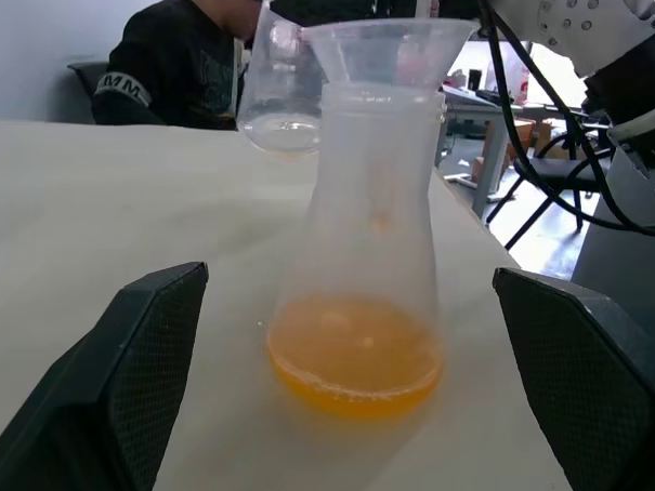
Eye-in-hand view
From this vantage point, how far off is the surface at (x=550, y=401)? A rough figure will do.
About 8 centimeters from the camera.
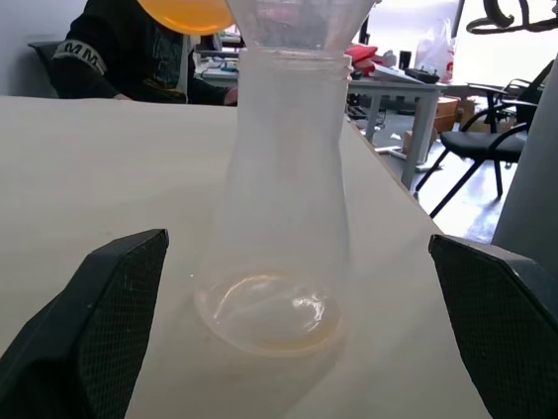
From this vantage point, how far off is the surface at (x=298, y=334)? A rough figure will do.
About 19 centimeters from the camera.
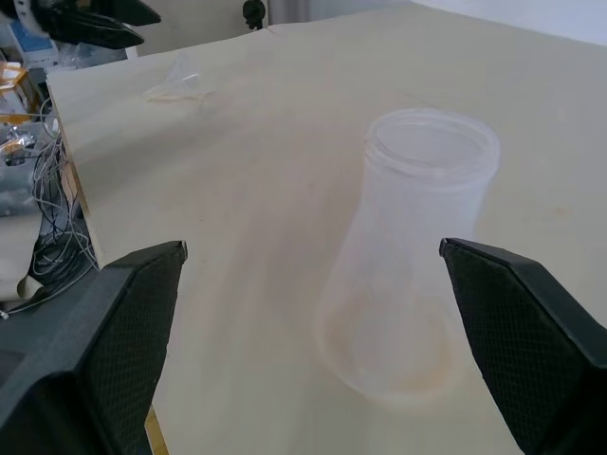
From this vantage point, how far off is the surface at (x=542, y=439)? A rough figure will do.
About 6 centimeters from the camera.
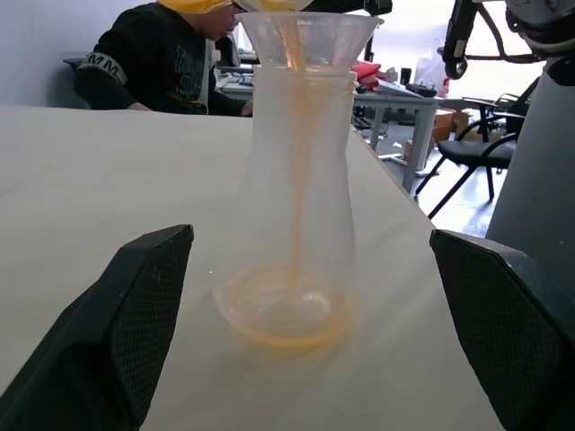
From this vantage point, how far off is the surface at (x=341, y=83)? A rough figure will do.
About 14 centimeters from the camera.
